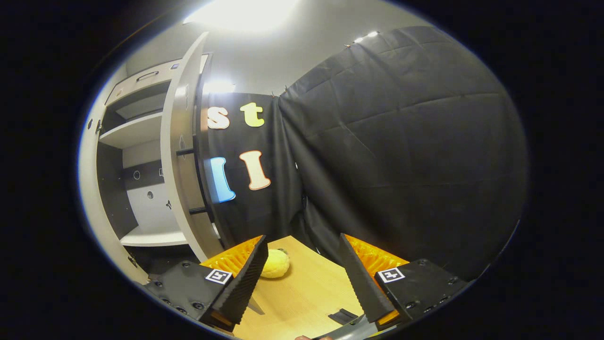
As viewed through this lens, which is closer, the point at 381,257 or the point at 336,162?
the point at 381,257

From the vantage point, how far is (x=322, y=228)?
978 millimetres

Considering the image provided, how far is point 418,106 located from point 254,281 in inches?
30.09

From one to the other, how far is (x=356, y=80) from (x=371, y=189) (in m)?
0.667

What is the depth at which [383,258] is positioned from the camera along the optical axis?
8.5 centimetres

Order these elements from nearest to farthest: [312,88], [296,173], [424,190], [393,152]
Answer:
1. [424,190]
2. [393,152]
3. [312,88]
4. [296,173]

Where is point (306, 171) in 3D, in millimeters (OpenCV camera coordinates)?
(30, -17, 1067)

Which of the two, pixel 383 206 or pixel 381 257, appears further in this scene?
pixel 383 206

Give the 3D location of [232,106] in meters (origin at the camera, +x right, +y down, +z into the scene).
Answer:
(-0.564, -0.620, 1.010)

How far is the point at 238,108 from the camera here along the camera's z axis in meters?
1.043

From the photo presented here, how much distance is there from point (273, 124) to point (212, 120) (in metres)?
0.539

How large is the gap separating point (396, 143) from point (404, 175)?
0.166m

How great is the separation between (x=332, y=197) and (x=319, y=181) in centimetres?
15.3

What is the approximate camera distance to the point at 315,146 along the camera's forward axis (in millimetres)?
958

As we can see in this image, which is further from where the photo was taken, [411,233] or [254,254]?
[411,233]

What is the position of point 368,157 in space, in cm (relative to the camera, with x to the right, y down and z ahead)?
(33.1, -8.6, 68.6)

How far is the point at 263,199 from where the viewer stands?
3.323 ft

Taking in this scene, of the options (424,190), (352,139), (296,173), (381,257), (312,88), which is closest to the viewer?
(381,257)

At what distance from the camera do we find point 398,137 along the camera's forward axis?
0.547 metres

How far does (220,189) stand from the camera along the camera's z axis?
0.782m

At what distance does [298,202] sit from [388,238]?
69.1cm

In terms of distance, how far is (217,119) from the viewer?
0.900m

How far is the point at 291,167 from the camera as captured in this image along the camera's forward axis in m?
1.149
